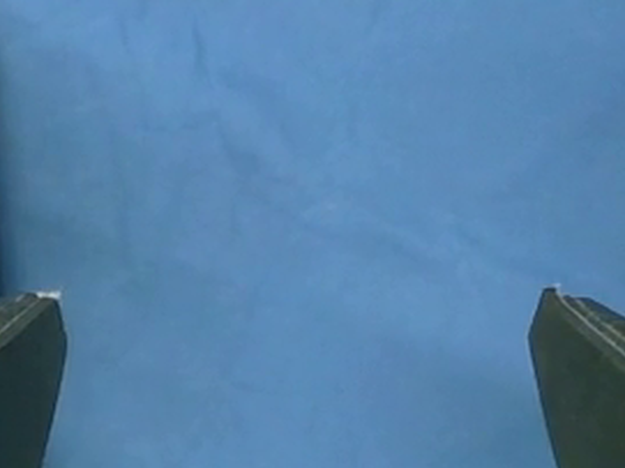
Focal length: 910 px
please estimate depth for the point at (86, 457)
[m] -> 0.363
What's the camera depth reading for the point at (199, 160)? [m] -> 0.351
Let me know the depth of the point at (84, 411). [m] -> 0.364
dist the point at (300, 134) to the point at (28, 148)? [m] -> 0.118
